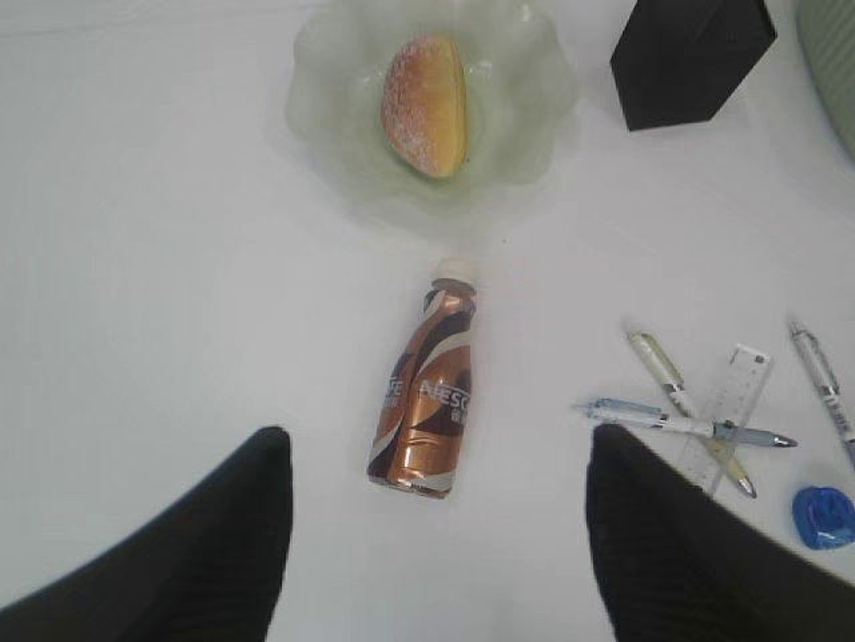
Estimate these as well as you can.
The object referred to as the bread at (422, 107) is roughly 10 centimetres long.
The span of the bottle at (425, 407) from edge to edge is 5 centimetres.
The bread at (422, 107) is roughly 7 centimetres across.
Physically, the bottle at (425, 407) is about 16 centimetres in length.
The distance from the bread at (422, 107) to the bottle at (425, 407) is 22 centimetres.
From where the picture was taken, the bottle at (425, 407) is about 42 centimetres away.
